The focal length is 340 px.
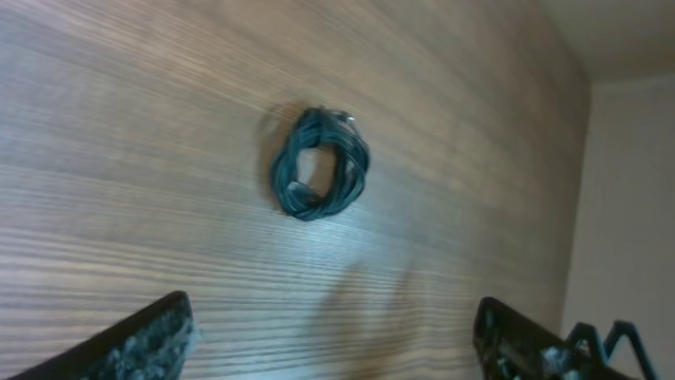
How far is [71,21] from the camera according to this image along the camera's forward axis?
203mm

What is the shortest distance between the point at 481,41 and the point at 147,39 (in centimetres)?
45.3

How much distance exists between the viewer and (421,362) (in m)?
0.452

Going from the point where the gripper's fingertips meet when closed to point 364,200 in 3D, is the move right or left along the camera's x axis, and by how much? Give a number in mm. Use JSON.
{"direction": "right", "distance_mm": 29}

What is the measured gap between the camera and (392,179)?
0.394m

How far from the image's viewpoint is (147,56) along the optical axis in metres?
0.229

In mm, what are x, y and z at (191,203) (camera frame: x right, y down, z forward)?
(-109, 9, 254)

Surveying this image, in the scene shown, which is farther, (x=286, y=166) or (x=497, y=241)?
(x=497, y=241)

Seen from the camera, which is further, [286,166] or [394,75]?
[394,75]

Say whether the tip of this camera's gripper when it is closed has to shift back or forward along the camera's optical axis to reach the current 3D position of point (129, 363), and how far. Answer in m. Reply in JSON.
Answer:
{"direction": "back", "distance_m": 0.027}

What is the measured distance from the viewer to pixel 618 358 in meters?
0.695

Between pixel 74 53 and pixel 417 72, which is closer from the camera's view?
pixel 74 53

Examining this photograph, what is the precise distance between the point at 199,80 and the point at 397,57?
0.747 ft

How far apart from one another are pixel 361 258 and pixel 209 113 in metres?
0.210

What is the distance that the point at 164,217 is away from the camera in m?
0.242

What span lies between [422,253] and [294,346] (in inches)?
7.90

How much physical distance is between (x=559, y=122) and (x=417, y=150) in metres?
0.486

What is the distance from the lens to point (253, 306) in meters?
0.291

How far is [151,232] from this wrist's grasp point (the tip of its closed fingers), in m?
0.192

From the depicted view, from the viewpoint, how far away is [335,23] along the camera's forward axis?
0.330 m

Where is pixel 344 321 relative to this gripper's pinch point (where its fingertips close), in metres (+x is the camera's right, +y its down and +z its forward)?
(0.007, 0.103, 0.263)

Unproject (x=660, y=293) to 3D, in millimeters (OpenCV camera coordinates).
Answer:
(667, 213, 700)

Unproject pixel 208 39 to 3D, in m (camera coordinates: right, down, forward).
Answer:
(-0.097, -0.113, 0.254)

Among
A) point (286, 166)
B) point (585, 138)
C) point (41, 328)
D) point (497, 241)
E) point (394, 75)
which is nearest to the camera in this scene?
point (41, 328)

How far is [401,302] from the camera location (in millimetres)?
417

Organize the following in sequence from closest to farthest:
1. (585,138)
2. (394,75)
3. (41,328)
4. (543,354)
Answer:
(543,354) → (41,328) → (394,75) → (585,138)

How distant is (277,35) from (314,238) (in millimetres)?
184
